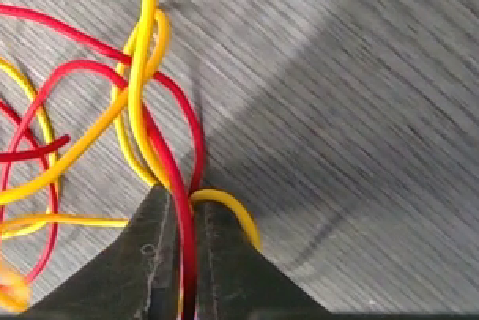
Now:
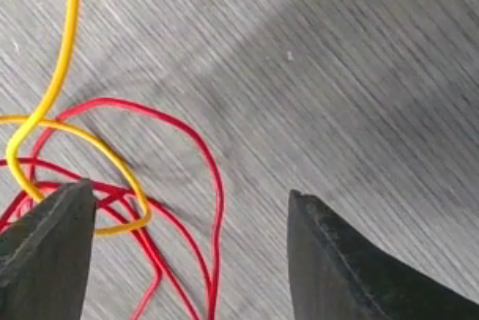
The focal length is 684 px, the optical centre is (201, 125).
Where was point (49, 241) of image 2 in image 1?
on the gripper
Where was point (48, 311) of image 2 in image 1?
on the gripper
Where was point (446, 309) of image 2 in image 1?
on the gripper
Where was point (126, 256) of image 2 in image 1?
hidden
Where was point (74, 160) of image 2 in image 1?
out of view
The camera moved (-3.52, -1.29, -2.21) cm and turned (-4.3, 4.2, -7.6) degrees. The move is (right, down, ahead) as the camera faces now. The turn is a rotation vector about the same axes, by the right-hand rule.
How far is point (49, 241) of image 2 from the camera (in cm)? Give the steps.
Match in image 1: it moves with the camera, so can't triangulate
Estimated depth ≈ 10.8 cm
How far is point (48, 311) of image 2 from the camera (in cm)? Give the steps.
Match in image 1: it moves with the camera, so can't triangulate
Estimated depth ≈ 10.5 cm
